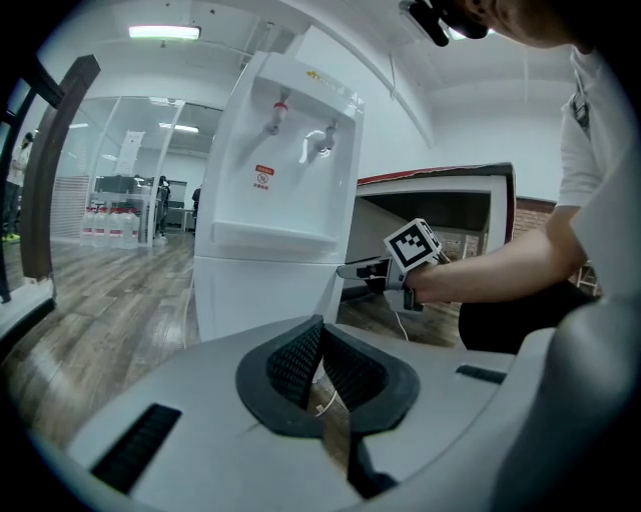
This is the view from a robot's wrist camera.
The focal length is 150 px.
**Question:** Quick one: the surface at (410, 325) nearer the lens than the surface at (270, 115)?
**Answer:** No

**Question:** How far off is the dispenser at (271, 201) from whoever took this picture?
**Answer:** 27 centimetres

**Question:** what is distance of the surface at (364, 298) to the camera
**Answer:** 117 centimetres

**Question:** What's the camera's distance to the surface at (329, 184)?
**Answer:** 32 centimetres

